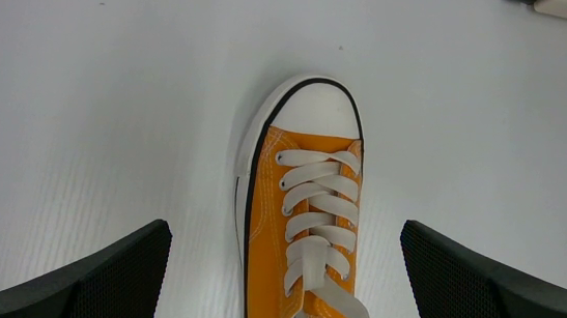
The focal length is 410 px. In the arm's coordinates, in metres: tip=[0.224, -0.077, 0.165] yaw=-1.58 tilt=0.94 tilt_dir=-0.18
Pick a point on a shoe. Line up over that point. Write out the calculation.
Shoe: pixel (299, 169)
Going straight down, the gripper lands at: (243, 219)
Gap right in the image ~ 0.033 m
Gap up in the image ~ 0.032 m
Image right, in the arm's axes = (cos(yaw), sin(yaw)) = (cos(-1.58), sin(-1.58)) = (-0.009, -1.000)
Image up, in the arm's axes = (-sin(yaw), cos(yaw)) = (1.000, -0.009)
Move = gap right * image right + gap up * image up = 0.033 * (-0.009, -1.000) + 0.032 * (1.000, -0.009) = (0.032, -0.033) m
Goal = tip + move = (0.224, -0.077) + (0.032, -0.033) = (0.256, -0.110) m
Length of the move = sqrt(0.032**2 + (-0.033)**2) = 0.046 m
Lined up to begin with (within 0.02 m)? 0.046 >= 0.02, so no
